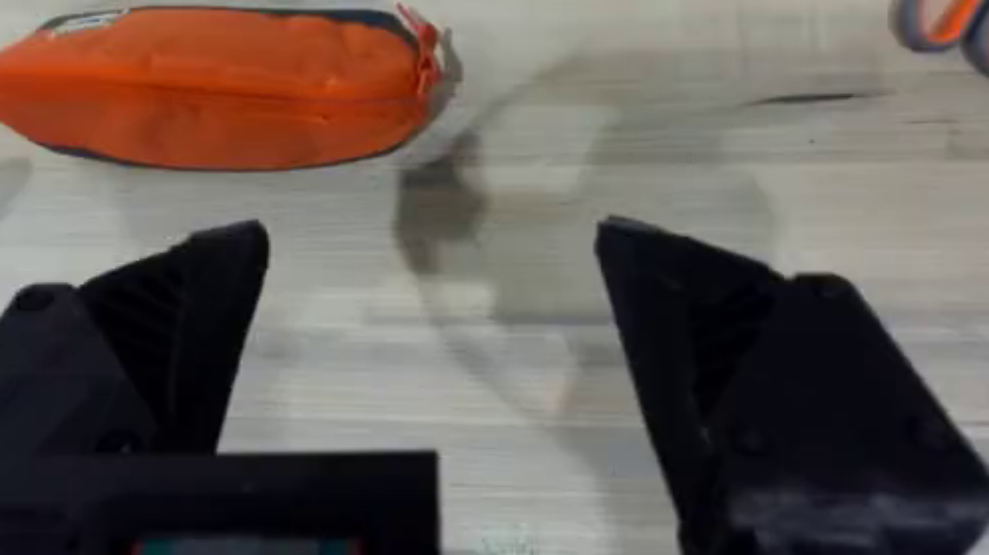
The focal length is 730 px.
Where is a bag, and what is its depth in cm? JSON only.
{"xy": [190, 88], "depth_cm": 32.0}
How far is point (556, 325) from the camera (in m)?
0.40
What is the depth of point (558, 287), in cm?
39.8
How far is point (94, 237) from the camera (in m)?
0.43
